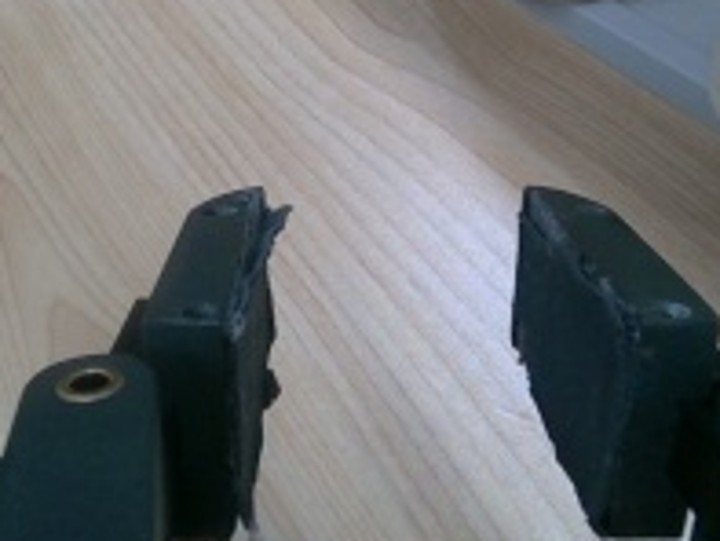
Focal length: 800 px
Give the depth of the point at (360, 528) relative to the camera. 174 millimeters
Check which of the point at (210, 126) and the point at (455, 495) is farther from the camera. The point at (210, 126)
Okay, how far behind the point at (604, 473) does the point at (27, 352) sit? 135 millimeters
